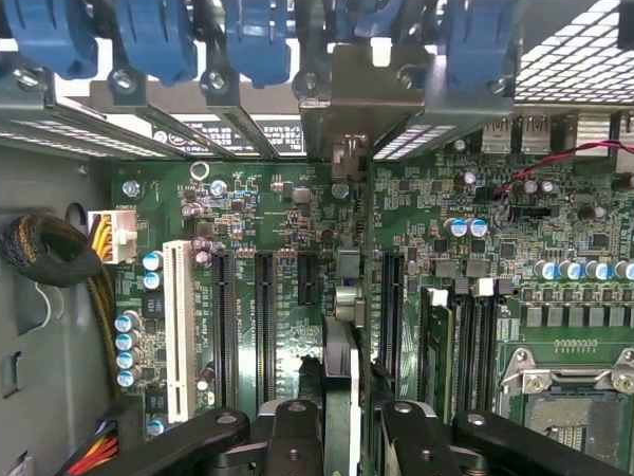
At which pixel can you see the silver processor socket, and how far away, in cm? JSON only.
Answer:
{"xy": [577, 383], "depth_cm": 20.6}

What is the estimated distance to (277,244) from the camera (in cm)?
20.2

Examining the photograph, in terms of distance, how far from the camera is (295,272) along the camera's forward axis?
0.203 metres

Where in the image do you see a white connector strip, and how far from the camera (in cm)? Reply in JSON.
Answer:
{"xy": [179, 326], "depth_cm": 19.5}

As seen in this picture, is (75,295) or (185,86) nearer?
(185,86)

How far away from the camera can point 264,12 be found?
7.4cm

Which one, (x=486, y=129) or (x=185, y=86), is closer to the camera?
(x=185, y=86)

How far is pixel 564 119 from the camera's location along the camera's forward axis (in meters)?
0.176

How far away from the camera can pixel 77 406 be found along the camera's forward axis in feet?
0.599

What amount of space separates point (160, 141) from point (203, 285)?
0.077 metres

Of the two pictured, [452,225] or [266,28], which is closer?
[266,28]

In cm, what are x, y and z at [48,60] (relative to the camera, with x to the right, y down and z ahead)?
(-5.2, -3.4, 8.1)

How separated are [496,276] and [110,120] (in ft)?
0.582

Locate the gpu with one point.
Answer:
(341, 396)

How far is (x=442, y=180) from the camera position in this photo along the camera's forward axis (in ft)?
0.655

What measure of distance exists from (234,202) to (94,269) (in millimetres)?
67

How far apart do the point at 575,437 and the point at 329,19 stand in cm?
23.2

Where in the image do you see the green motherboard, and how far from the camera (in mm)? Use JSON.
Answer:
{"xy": [302, 198], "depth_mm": 199}

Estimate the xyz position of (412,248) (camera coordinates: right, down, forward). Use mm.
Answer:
(46, 5, 202)

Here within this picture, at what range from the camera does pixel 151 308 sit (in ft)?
0.656

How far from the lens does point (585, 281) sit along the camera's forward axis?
0.203m
